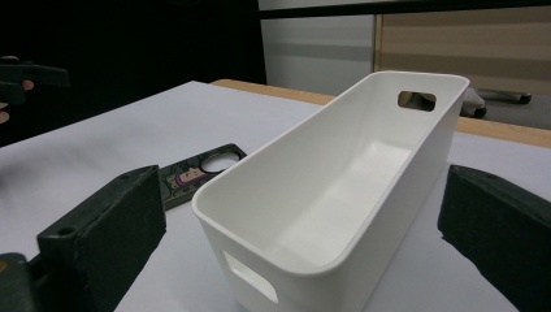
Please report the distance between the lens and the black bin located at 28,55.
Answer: I don't see a black bin.
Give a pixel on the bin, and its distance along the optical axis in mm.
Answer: 338,195, 291mm
